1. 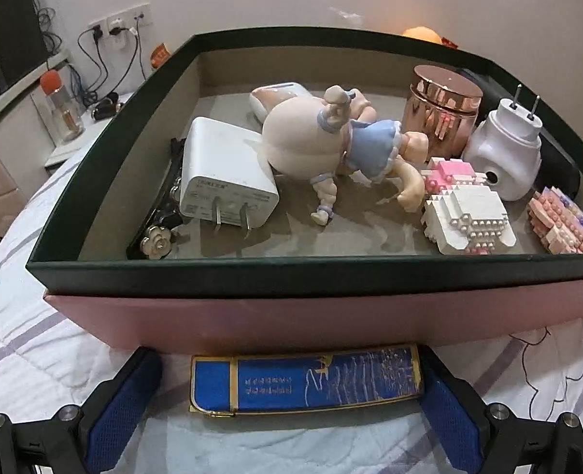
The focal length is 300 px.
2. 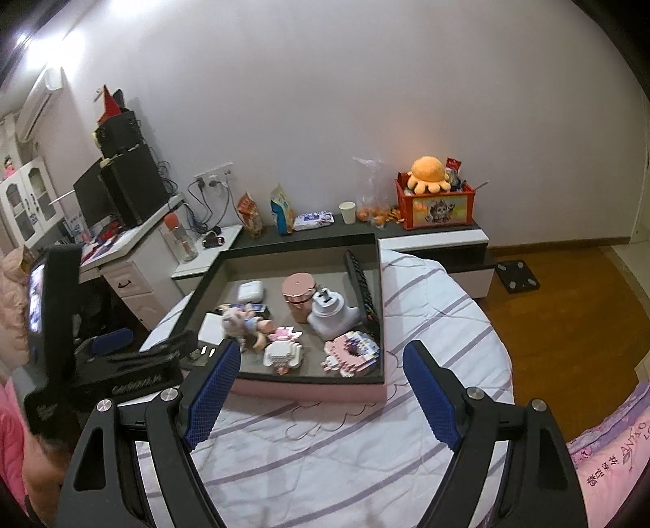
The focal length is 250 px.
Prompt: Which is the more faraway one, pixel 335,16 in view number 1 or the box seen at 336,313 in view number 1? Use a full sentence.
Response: Depth comparison of pixel 335,16 in view number 1 and the box seen at 336,313 in view number 1: the farther is pixel 335,16 in view number 1.

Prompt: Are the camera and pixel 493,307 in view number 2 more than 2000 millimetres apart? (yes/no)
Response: no

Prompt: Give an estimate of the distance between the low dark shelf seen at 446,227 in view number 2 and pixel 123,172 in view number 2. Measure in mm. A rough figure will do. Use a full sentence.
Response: The straight-line distance between the low dark shelf seen at 446,227 in view number 2 and pixel 123,172 in view number 2 is 1516 millimetres.

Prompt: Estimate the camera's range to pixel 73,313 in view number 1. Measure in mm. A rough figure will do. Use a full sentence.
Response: Measured from the camera, pixel 73,313 in view number 1 is 77 millimetres away.

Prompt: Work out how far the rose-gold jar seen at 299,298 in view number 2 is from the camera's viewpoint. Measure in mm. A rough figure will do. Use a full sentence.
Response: The range from the camera to the rose-gold jar seen at 299,298 in view number 2 is 311 millimetres.

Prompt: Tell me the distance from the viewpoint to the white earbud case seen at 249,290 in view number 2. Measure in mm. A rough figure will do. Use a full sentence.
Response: The picture puts the white earbud case seen at 249,290 in view number 2 at a depth of 388 millimetres.

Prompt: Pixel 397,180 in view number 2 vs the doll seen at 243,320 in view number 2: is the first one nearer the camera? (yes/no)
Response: no

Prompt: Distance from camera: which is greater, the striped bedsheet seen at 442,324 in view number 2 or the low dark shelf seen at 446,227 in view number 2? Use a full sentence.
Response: Of the striped bedsheet seen at 442,324 in view number 2 and the low dark shelf seen at 446,227 in view number 2, the camera is farther from the low dark shelf.

